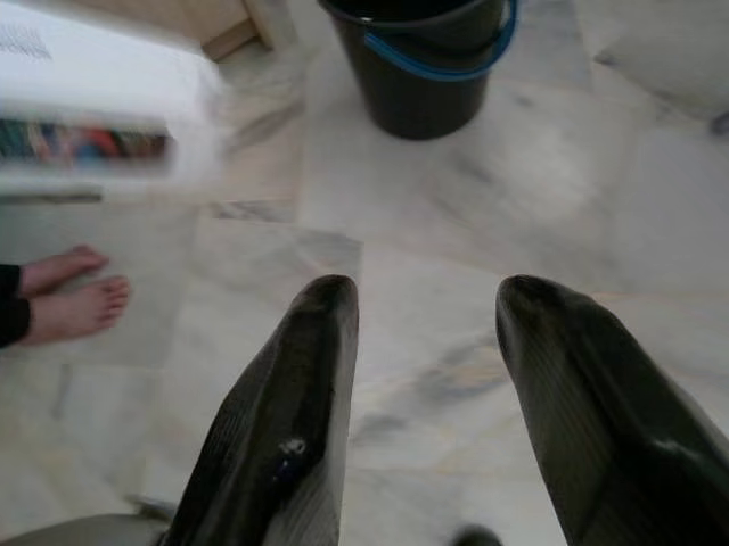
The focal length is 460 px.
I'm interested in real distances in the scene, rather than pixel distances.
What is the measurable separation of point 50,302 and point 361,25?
73.7 cm

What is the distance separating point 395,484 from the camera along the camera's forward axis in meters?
0.660

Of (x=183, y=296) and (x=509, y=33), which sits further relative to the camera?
(x=183, y=296)

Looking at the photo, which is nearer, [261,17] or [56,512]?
[56,512]

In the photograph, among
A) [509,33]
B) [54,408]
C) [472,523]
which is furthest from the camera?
[54,408]

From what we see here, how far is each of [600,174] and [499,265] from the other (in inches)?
10.02

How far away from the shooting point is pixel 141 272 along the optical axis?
2.937 ft

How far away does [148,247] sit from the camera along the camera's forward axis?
91.1cm

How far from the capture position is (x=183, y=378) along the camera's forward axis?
0.814m

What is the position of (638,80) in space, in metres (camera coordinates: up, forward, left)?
(0.342, 0.855, -0.527)

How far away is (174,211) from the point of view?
92.7 cm

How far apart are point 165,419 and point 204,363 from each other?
0.116 metres

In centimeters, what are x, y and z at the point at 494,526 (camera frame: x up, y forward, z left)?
(-35.8, 61.5, -18.6)

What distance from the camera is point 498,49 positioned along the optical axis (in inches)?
28.31

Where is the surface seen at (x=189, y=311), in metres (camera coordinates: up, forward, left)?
(-0.089, 0.848, 0.310)

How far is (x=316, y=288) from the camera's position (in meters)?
0.084

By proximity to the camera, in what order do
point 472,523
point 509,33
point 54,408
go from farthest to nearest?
point 54,408 → point 509,33 → point 472,523

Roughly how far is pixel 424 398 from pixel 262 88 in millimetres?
727

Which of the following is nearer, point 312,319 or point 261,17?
point 312,319

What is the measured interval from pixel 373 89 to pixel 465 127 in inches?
8.37

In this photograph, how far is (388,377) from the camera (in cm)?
72.1

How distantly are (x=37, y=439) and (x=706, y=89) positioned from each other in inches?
54.28

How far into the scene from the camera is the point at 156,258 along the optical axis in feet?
2.948
